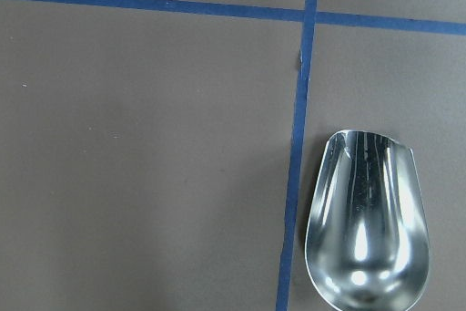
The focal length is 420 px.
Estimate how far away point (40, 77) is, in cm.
36.6
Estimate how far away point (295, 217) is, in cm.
36.5
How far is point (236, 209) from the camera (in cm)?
36.5
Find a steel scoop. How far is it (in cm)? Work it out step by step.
Pixel: (365, 228)
Endpoints: (305, 247), (429, 247)
Span in the image = 429 - 305 = 124 px
Actual span ≈ 9.8 cm
Depth = focal length × actual span / span in the image = 420 × 9.8 / 124 = 33.2 cm
